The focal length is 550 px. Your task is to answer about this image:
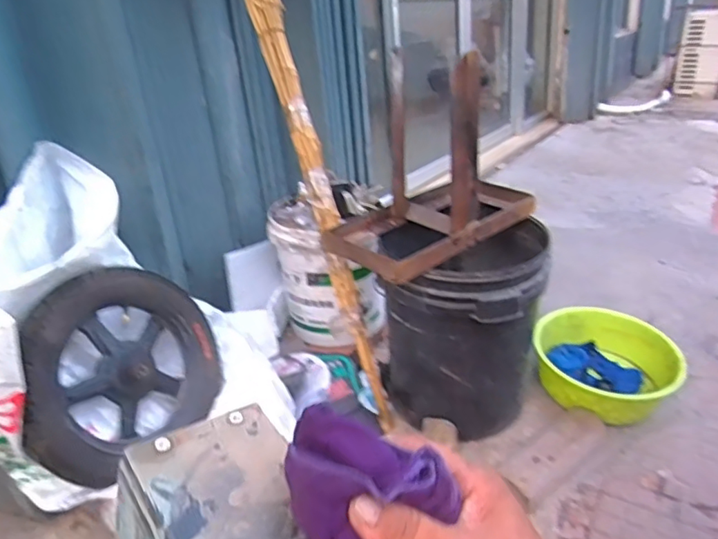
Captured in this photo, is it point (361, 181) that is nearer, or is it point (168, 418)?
point (168, 418)

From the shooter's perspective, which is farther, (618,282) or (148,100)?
(618,282)

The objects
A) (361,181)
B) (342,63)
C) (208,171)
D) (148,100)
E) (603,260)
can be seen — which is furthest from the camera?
(603,260)

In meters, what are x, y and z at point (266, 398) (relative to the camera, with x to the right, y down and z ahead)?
(-0.174, 0.244, 1.049)

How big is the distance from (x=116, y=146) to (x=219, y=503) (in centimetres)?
93.8

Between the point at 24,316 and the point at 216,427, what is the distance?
598 mm

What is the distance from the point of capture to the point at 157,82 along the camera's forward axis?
1.19 metres

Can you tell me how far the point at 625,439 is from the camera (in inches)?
48.11

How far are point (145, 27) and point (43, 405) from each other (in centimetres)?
77.1

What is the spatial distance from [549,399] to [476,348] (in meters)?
0.36

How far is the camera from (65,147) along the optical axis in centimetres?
104.0

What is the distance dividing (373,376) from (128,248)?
0.56 meters

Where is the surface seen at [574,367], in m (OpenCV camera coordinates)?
(0.531, 0.241, 1.327)

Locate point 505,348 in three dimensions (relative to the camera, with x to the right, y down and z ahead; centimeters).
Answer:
(29.2, 15.7, 107.8)

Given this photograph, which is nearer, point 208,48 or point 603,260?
point 208,48

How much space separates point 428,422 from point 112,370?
0.62 meters

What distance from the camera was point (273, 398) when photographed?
1054 millimetres

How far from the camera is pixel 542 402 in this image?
1279 mm

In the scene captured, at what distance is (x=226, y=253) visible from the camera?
1.39m

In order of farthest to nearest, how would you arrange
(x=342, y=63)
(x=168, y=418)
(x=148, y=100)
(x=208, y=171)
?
(x=342, y=63) > (x=208, y=171) > (x=148, y=100) > (x=168, y=418)

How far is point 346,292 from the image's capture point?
45.83 inches

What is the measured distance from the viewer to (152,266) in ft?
3.76

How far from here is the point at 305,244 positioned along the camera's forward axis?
1.26 meters
